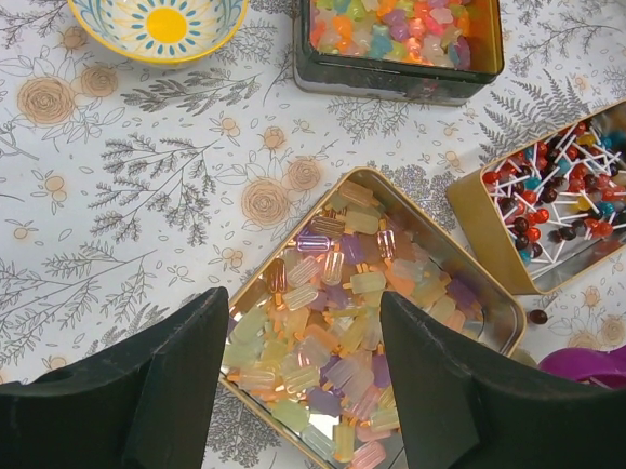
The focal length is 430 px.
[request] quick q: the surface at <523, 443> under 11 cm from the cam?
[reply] yes
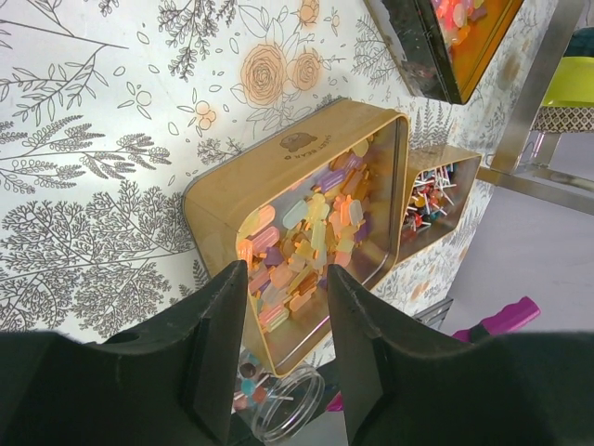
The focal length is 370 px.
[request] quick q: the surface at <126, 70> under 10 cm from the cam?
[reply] no
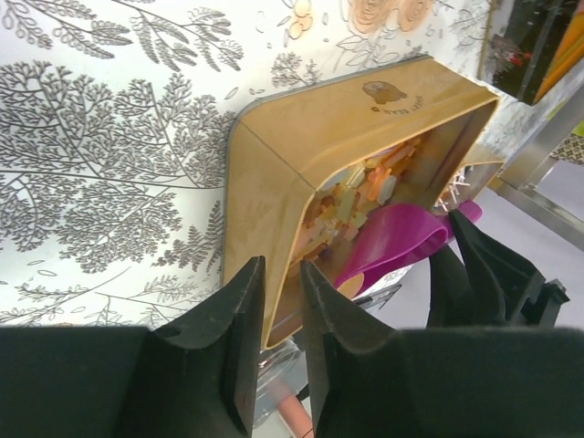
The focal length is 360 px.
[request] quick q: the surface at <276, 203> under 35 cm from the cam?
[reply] yes
